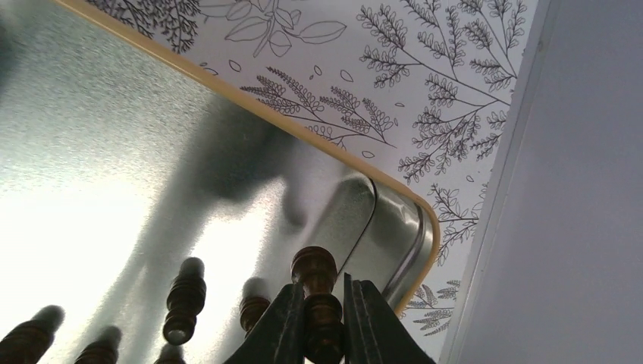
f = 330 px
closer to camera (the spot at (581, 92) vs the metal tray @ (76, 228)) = The metal tray @ (76, 228).
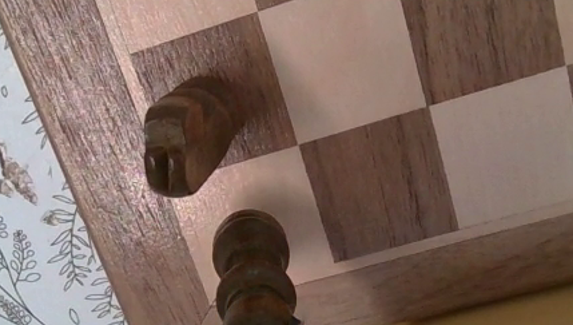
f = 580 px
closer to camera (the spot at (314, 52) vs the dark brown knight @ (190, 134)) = The dark brown knight @ (190, 134).
